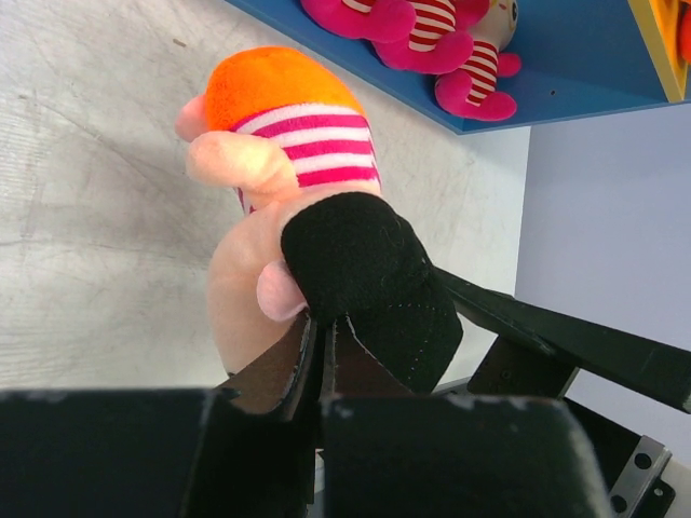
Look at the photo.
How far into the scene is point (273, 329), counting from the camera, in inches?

Around 6.3 inches.

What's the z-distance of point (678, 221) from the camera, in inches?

Around 28.6 inches.

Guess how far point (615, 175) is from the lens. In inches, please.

Around 31.3 inches.

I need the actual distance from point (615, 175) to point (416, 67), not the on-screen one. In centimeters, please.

Around 54.0 centimeters.

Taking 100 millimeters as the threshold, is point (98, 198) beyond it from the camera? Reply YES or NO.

YES.

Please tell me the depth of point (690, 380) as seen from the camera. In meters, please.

Around 0.162 meters.

